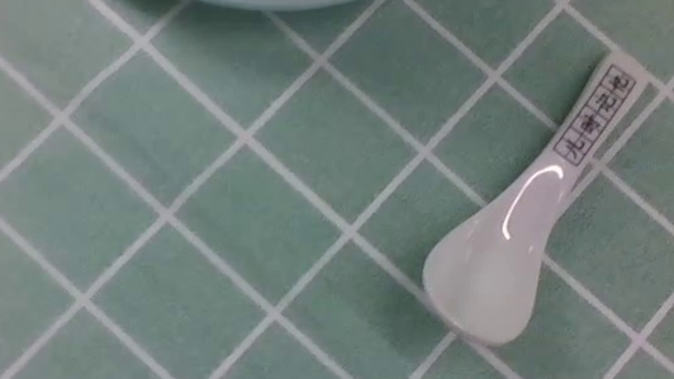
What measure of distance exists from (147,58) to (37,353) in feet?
0.349

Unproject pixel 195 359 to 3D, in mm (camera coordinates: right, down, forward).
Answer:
(-45, 54, 362)

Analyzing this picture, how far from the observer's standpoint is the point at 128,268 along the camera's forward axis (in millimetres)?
368

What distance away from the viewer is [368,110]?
400 mm

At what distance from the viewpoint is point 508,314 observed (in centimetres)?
36.5

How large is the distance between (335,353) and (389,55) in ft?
0.355

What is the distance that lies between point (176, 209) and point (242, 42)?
0.065 m

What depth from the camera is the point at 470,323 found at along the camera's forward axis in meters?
0.356

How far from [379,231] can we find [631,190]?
9.2cm

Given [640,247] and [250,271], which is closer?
[250,271]

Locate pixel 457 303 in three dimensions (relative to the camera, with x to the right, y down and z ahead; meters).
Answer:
(0.038, 0.036, 0.361)

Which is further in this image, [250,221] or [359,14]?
[359,14]

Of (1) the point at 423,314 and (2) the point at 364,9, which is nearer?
(1) the point at 423,314

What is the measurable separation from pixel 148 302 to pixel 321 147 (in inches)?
3.13

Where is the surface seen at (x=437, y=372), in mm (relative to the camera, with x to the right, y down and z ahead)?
(33, 60, 375)

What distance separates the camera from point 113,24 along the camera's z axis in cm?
39.2

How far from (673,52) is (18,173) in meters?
0.236

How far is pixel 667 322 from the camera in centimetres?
39.6

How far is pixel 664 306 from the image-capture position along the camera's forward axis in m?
0.398

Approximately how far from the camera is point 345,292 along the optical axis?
14.88 inches

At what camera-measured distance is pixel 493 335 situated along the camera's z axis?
356mm
